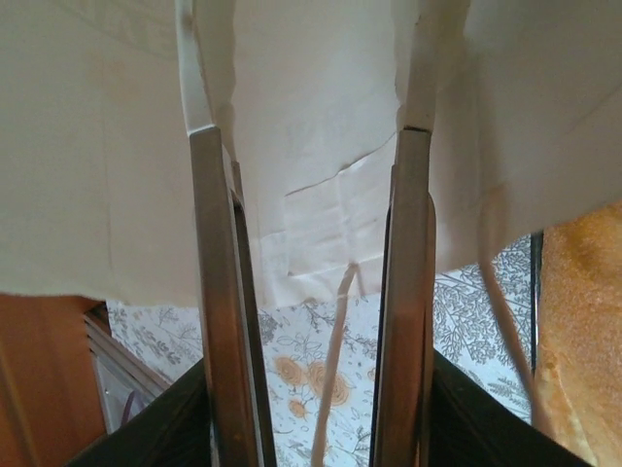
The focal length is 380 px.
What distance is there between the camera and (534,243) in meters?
0.18

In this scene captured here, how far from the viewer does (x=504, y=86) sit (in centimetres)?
14.8

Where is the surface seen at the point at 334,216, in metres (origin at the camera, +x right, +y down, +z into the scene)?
(0.014, -0.013, 0.241)

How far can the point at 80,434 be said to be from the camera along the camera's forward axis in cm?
67.5

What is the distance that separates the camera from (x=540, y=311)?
15.3cm

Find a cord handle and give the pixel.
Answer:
(333, 375)

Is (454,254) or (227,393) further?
(454,254)

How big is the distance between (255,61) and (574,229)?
18.5 cm

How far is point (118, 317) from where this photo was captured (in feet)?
1.73

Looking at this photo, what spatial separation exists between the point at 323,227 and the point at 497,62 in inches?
5.33

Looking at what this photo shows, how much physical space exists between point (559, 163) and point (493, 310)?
93 millimetres

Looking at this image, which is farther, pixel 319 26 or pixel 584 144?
pixel 319 26

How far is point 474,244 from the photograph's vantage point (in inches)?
7.26

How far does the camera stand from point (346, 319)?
27.0 centimetres

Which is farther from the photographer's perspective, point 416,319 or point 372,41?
point 372,41

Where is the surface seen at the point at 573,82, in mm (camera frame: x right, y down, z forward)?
(92, -54, 132)

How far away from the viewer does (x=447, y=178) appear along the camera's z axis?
180mm

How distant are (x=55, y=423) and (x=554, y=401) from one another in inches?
29.54
